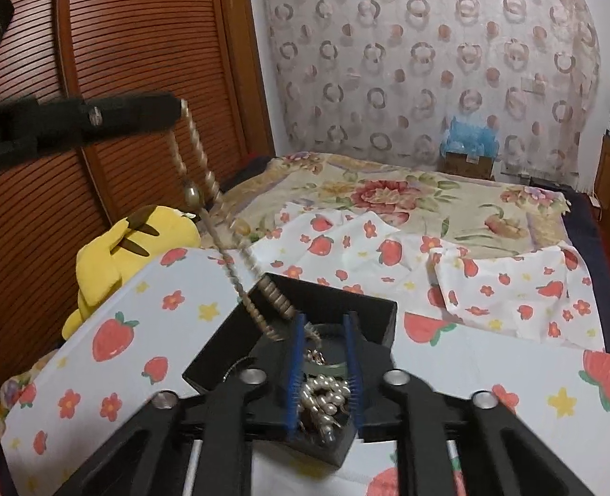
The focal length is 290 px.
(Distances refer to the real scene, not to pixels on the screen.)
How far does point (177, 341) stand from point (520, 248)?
89.7cm

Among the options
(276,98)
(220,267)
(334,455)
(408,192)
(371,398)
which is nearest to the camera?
(371,398)

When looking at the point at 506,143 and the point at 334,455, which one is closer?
the point at 334,455

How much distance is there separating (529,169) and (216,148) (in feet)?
6.08

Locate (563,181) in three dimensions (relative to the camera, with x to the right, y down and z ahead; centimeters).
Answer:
(167.5, -44.8, 129.1)

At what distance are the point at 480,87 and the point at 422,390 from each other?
77.42 inches

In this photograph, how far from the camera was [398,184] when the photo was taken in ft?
3.71

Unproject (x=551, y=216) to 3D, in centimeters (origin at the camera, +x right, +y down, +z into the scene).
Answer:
(92.0, -12.0, 79.1)

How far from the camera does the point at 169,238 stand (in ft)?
2.22

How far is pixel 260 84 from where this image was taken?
197.9 cm

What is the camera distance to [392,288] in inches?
25.16

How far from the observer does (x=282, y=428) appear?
0.07m

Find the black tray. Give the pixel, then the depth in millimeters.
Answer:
[373,309], 229 millimeters

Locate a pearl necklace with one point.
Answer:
(193, 195)

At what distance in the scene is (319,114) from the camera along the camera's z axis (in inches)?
79.09

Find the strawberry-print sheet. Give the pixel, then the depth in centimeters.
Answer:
(490, 370), 20.1 centimeters

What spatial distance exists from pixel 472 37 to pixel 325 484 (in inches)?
80.16

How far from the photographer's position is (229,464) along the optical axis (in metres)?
0.05

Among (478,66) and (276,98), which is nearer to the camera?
(478,66)

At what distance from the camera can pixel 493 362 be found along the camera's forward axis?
0.20m
